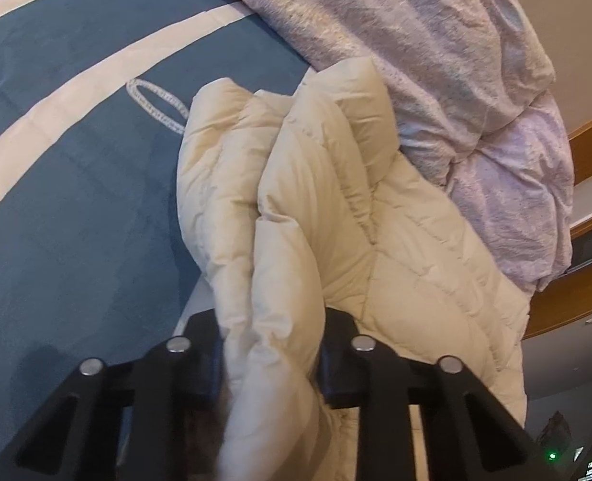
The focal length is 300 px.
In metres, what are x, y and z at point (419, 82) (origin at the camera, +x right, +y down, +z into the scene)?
(0.180, -0.218, 0.348)

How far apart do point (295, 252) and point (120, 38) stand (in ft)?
0.662

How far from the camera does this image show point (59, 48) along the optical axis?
112 millimetres

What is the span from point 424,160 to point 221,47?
0.339 meters

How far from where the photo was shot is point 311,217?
106 mm

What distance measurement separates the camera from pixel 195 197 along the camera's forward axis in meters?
0.111

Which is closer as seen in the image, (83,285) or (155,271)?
(83,285)

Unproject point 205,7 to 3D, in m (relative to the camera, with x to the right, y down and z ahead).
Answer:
(-0.091, -0.245, 0.229)

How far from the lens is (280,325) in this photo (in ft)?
0.264

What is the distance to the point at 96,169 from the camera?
0.392 feet

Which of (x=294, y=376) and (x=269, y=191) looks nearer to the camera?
(x=294, y=376)

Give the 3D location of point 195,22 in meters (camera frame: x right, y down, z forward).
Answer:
(-0.091, -0.203, 0.209)

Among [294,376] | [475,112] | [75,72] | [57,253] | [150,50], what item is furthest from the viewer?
[475,112]

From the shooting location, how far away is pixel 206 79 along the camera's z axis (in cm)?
19.3

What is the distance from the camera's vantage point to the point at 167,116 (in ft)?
0.522

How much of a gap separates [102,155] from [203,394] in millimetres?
126

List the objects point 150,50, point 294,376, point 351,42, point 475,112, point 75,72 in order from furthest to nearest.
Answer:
point 475,112
point 351,42
point 150,50
point 75,72
point 294,376

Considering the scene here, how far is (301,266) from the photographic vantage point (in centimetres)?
9.2

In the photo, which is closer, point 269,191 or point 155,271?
point 269,191

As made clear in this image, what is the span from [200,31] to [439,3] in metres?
0.304

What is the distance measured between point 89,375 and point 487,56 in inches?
19.99

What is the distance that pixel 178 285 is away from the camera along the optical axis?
134mm

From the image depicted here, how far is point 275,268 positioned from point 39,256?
0.333 feet
